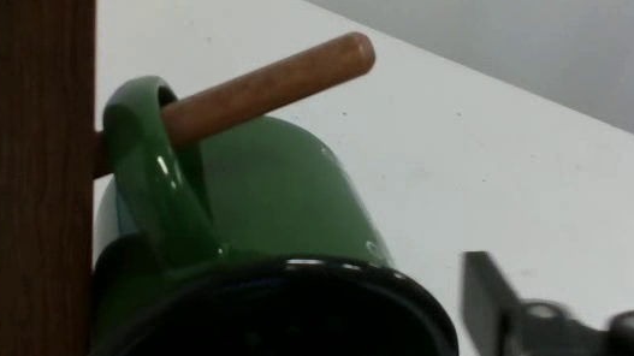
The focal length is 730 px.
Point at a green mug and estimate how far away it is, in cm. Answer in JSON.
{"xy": [246, 259], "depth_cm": 15.3}
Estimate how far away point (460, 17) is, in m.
0.84
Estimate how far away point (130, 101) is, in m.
0.16
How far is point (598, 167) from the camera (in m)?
0.46
